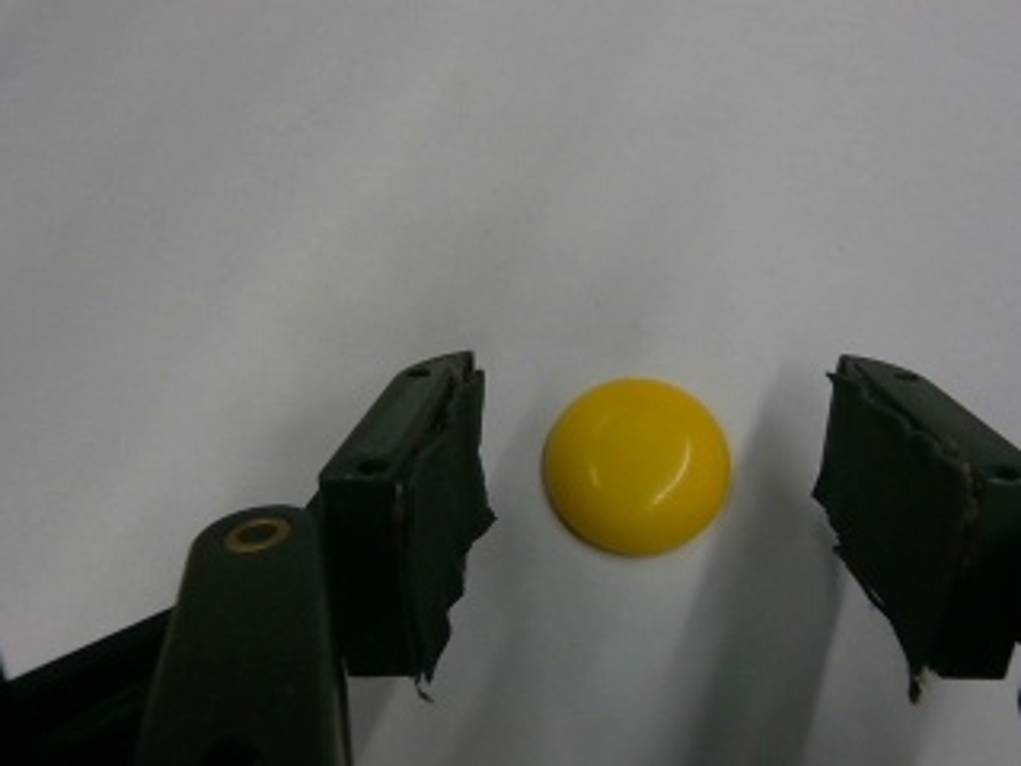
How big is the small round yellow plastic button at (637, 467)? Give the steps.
True span: about 3.0 cm
Endpoints: (544, 467), (732, 467)
Apparent span = 732 - 544 = 188 px
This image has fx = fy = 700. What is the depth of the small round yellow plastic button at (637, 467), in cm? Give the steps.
Distance from the camera = focal length * true span / apparent span = 700 * 3.0 / 188 = 11.2 cm
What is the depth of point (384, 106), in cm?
14.7
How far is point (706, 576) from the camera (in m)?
0.11
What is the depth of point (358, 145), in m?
0.14
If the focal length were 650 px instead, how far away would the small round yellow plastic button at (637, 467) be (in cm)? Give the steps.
Distance from the camera = focal length * true span / apparent span = 650 * 3.0 / 188 = 10.4 cm
